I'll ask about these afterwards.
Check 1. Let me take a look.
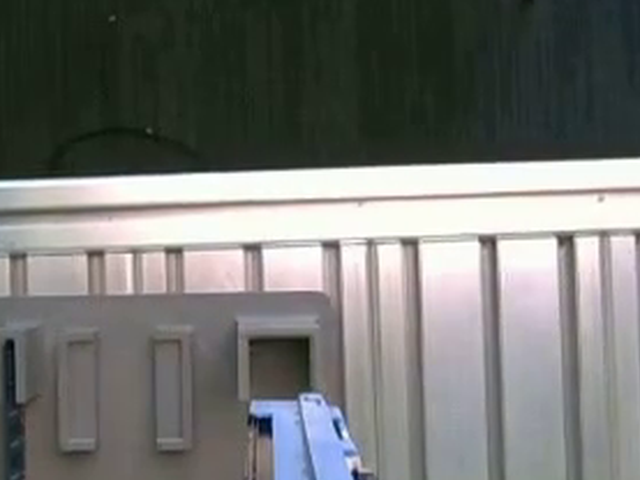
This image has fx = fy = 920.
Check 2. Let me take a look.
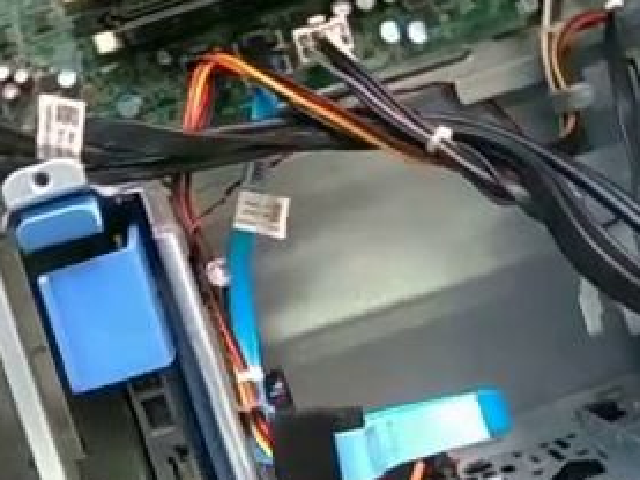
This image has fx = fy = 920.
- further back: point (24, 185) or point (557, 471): point (557, 471)
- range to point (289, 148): 280 mm
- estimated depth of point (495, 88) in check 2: 344 mm
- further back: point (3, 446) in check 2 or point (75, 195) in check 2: point (3, 446) in check 2
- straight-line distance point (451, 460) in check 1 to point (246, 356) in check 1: 122 mm
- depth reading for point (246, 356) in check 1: 425 mm
